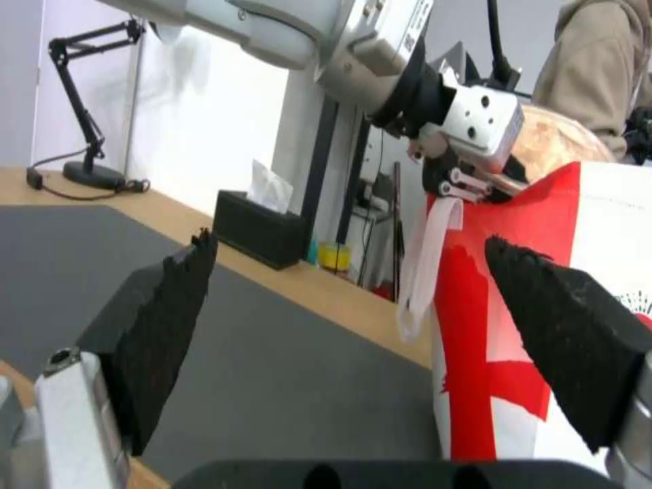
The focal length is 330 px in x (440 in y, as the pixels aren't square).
The spot at (x=649, y=392) is at a depth of 7.0 centimetres.
Seen from the camera, the bag @ (x=604, y=231) lies at a depth of 22.3 centimetres.
From where the picture was taken, the spot at (x=185, y=228) is about 85.8 centimetres away.
The distance between the lens and the spot at (x=170, y=81) is 104.4 centimetres.
The camera sees the spot at (x=5, y=289) at a depth of 39.6 centimetres.
The spot at (x=439, y=248) appears at a camera distance of 30.6 centimetres.
The actual distance between the bag @ (x=604, y=231) and the spot at (x=341, y=379) is close to 34.2 centimetres.
The spot at (x=170, y=81) and the spot at (x=185, y=228) are 43.0 centimetres apart.
